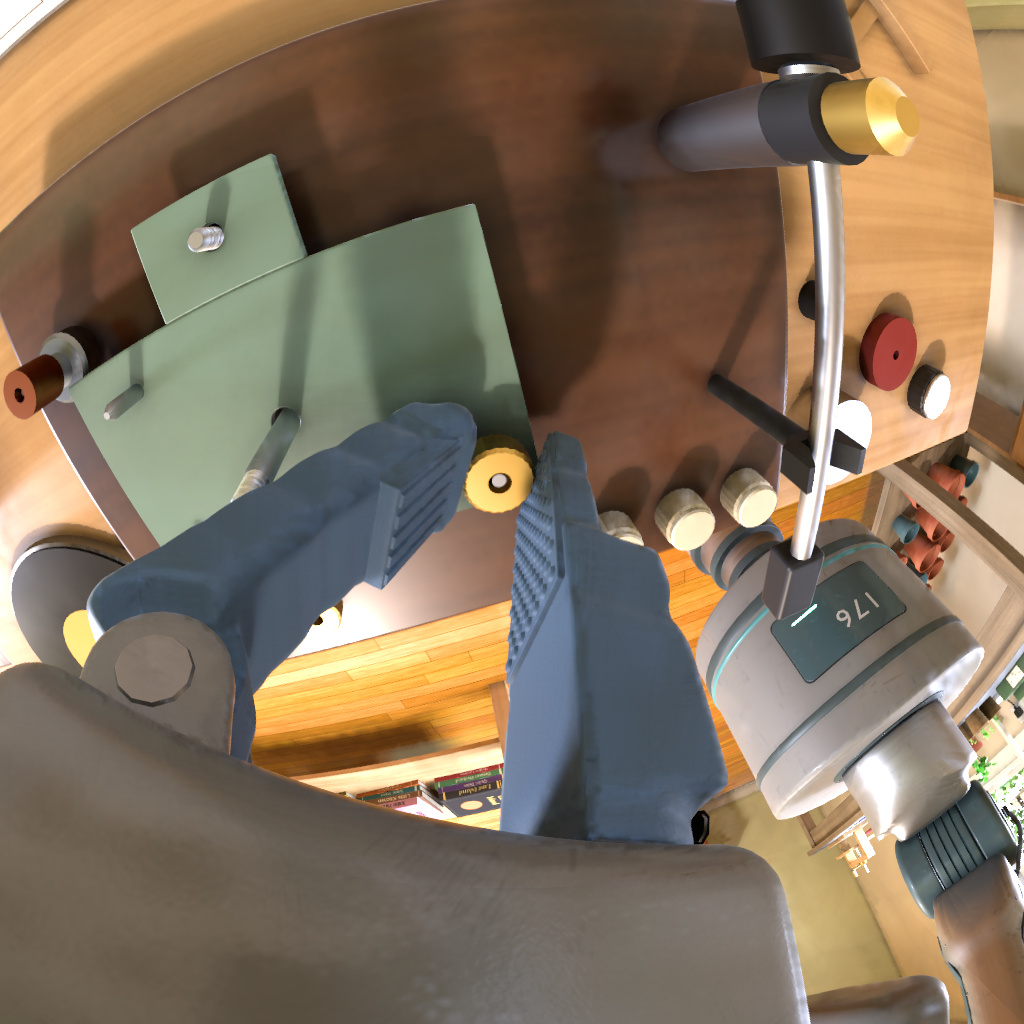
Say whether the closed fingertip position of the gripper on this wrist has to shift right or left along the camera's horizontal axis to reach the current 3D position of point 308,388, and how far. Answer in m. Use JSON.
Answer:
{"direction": "left", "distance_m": 0.060}

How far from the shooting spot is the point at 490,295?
0.376ft

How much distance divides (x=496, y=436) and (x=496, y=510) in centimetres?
2.1

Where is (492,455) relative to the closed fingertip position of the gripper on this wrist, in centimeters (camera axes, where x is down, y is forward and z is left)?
(-0.4, -1.8, 1.1)

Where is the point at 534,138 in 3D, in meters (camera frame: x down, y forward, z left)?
(-0.105, 0.106, -0.006)

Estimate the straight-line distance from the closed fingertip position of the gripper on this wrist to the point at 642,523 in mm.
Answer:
68

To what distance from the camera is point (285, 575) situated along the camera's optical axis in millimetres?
68

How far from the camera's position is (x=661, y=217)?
0.408ft

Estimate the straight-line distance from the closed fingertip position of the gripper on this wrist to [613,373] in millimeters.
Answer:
45

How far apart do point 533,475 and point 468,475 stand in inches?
0.71

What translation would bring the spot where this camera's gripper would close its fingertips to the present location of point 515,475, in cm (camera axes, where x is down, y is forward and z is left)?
(0.1, -1.3, 0.5)

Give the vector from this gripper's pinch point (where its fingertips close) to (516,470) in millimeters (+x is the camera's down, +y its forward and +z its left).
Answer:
(0, -14, 4)

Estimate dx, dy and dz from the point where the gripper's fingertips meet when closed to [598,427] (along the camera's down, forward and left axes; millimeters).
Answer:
(-18, 18, -24)

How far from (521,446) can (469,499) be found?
0.069 feet

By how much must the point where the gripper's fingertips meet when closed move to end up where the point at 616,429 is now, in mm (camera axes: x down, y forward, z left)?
(-18, 20, -31)

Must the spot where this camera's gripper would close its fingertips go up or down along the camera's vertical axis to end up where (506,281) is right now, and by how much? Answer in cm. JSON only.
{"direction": "up", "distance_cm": 5.7}

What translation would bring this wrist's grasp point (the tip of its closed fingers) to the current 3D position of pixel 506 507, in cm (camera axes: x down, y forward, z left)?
(1.0, -0.8, 0.7)

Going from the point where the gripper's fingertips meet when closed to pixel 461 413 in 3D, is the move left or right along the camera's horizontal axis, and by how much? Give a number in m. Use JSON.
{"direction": "left", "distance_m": 0.018}

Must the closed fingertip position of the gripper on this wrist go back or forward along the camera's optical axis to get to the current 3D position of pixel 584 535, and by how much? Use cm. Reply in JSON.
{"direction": "back", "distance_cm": 5.8}

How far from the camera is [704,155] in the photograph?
0.097 metres
